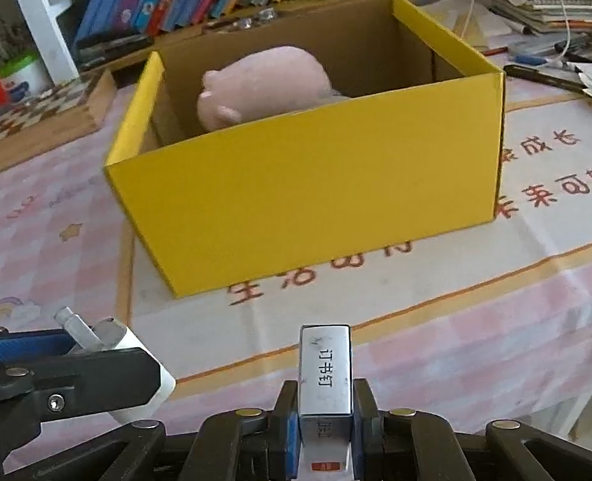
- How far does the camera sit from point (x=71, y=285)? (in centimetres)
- Point (x=71, y=285) has a depth from the camera of 36.2cm.
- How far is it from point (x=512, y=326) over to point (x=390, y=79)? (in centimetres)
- The direct distance between point (x=512, y=326) and point (x=390, y=79) works out to 28.6cm.
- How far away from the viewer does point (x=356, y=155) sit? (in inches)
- Seen from the camera, point (x=356, y=155) lies at a depth of 10.5in.
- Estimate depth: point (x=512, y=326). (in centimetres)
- Measured from the camera, point (x=512, y=326) is 25.3cm away.
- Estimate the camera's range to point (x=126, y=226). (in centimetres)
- Point (x=126, y=226) lies at roughly 40.3cm from the camera.
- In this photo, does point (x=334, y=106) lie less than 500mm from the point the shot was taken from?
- Yes.
